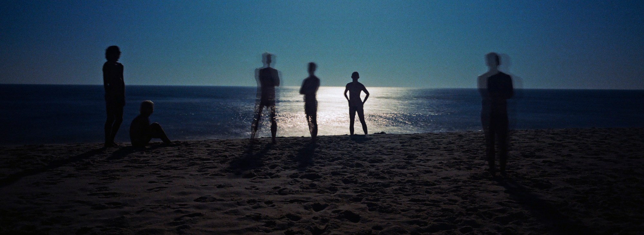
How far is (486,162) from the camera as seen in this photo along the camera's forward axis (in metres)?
5.41

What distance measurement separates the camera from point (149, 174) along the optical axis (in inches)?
176

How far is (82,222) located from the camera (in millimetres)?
2805

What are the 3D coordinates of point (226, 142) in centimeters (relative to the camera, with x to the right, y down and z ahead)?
(-219, 57, 753)

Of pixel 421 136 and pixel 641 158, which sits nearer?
pixel 641 158

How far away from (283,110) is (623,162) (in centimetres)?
2586

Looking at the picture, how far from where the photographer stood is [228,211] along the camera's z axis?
3137mm

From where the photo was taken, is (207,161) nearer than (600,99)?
Yes

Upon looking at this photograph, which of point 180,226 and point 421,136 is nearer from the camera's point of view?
point 180,226

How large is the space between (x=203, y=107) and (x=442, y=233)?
3301 centimetres

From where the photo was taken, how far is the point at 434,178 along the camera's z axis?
4.40m

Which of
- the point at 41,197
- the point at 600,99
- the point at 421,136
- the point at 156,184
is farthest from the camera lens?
the point at 600,99

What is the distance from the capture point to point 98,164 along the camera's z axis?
4.96m

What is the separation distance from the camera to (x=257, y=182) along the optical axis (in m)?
4.24

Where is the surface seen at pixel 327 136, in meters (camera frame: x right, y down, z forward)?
(0.14, 0.49, 8.40)

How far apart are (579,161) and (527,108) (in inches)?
1480

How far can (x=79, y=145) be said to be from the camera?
6.79 meters

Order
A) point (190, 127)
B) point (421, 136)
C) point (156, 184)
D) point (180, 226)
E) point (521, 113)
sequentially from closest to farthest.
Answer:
point (180, 226) < point (156, 184) < point (421, 136) < point (190, 127) < point (521, 113)

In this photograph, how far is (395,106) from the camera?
39.4 metres

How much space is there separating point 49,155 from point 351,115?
20.4 ft

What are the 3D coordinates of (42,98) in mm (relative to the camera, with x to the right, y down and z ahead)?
(-40787, -2744, 47656)

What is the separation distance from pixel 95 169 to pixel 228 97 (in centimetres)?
6208

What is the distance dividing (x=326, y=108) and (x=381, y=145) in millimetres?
27152
